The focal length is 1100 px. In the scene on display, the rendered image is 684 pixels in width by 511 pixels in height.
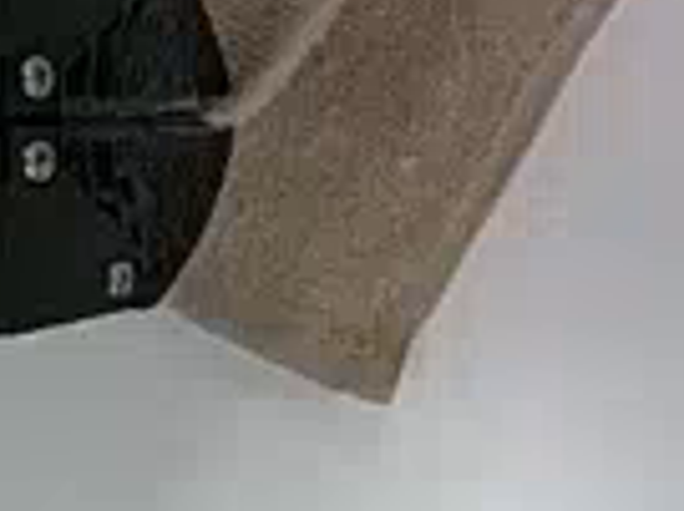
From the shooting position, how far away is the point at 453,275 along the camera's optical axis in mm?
312

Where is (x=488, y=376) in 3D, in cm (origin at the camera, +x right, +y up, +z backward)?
(4.3, -3.5, -32.4)

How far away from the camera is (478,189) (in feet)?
1.012

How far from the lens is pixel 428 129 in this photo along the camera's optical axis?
0.989 feet

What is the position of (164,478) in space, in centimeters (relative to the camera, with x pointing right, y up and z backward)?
(-4.2, -5.5, -30.6)

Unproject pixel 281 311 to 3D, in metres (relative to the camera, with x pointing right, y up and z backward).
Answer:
(-0.014, -0.014, -0.303)

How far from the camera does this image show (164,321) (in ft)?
0.980

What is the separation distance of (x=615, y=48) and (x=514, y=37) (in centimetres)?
3.7

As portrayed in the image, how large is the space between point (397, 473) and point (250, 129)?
10.5 centimetres

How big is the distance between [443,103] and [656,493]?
144 mm

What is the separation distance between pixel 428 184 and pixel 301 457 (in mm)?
80

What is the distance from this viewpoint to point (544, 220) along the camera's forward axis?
321mm

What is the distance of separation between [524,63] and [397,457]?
0.116 metres

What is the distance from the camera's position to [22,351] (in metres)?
0.291

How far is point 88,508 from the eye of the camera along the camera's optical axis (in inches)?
11.91

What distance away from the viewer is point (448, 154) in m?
0.304

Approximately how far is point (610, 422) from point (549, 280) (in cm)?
5.0

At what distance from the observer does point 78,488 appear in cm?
30.1
